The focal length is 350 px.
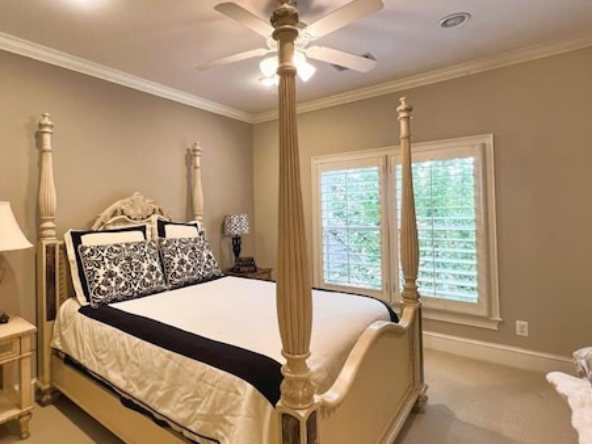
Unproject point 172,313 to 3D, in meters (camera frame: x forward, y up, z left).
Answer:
(2.10, -0.56, 0.78)

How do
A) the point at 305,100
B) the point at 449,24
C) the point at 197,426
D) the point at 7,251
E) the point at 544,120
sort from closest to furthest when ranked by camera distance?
1. the point at 197,426
2. the point at 7,251
3. the point at 449,24
4. the point at 544,120
5. the point at 305,100

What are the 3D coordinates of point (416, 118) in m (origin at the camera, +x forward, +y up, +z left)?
(3.59, 1.02, -1.15)

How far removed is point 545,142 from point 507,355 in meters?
1.82

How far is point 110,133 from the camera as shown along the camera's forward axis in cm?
293

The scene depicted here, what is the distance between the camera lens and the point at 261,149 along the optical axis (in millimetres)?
4613

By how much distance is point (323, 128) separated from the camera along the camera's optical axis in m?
4.14

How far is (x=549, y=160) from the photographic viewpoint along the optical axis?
10.2ft

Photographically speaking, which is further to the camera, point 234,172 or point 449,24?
point 234,172

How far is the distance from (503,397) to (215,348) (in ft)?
7.58

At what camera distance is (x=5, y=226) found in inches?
76.2

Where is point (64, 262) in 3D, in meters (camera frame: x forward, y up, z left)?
(2.44, -0.30, 1.76)

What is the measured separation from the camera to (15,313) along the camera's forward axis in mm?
2311

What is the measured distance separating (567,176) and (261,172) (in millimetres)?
3044

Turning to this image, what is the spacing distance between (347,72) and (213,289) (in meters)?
2.32

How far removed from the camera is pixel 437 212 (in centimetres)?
349

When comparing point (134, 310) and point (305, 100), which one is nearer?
point (134, 310)

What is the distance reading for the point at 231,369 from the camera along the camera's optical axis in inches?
57.4

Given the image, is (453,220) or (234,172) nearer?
(453,220)

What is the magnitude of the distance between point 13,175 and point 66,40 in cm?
107

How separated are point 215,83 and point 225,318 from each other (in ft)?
7.81

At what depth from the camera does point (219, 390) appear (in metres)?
1.45

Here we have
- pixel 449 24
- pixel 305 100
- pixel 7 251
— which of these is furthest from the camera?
pixel 305 100
